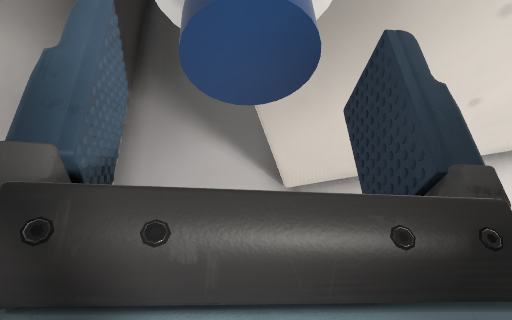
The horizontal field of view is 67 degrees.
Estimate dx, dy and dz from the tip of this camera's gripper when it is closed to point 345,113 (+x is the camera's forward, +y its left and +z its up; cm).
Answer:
(1.9, -3.6, -1.4)

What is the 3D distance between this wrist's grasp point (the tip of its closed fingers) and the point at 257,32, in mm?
11

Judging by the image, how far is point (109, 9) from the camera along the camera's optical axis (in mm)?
103

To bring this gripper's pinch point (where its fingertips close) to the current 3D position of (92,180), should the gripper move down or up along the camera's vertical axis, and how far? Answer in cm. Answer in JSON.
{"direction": "down", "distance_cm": 3.6}

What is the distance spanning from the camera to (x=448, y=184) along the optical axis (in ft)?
0.294

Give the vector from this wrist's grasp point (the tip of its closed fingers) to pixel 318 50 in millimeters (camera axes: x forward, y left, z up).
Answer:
(1, -23, 4)

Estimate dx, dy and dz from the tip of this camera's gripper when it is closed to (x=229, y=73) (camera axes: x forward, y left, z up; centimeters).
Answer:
(0.7, 0.6, -0.2)

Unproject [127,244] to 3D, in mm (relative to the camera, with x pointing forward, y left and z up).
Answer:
(61, 20, -13)

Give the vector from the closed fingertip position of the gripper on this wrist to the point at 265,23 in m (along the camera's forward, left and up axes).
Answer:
(-0.009, -0.006, 0.010)

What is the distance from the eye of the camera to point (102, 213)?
0.207ft

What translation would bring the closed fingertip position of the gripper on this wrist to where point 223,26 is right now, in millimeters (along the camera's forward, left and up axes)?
(-9, 7, 9)

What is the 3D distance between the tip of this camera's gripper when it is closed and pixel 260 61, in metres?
0.006

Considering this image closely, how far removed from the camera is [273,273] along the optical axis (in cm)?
6.2

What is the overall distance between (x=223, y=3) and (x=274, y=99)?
0.145 ft

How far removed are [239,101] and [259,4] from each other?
0.136ft

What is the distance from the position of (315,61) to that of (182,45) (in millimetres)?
45

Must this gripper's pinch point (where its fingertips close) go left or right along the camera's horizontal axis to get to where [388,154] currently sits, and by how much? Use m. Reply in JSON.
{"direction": "right", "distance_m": 0.041}

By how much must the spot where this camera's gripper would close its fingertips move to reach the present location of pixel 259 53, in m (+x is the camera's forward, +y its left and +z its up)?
(0.000, -0.004, 0.003)

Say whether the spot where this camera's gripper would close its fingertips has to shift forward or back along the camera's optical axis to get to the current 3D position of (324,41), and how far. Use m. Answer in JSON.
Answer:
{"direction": "forward", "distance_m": 0.214}

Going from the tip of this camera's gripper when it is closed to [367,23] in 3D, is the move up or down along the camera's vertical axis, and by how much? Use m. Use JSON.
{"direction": "up", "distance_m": 0.084}
